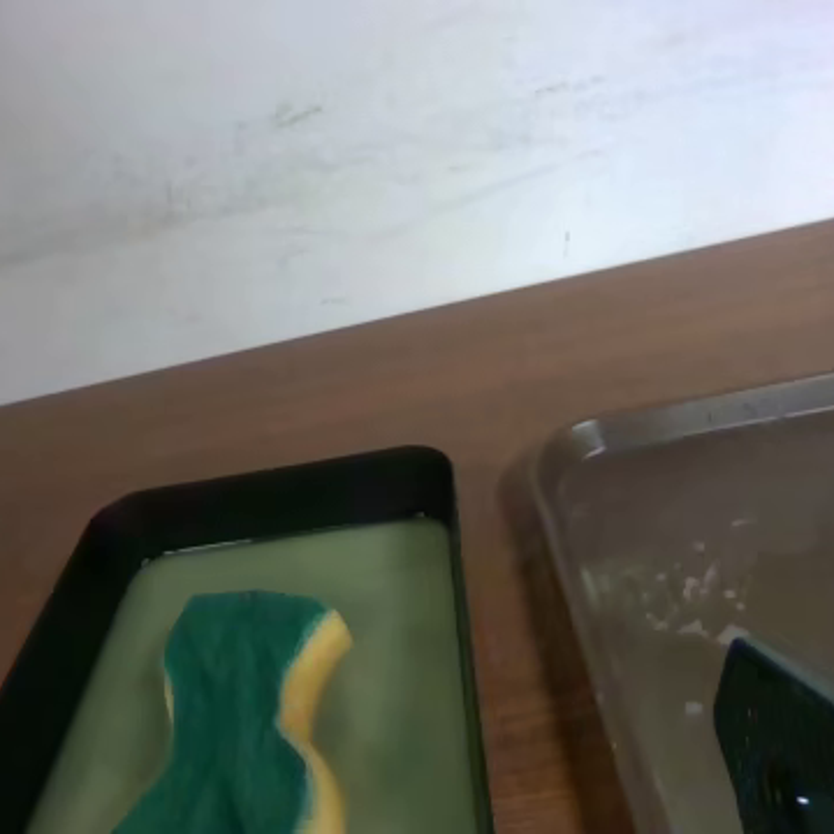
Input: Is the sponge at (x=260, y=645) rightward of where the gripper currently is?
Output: No
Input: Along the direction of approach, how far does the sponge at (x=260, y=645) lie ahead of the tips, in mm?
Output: Around 155 mm forward.
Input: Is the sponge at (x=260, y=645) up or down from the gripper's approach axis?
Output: Move the gripper down.
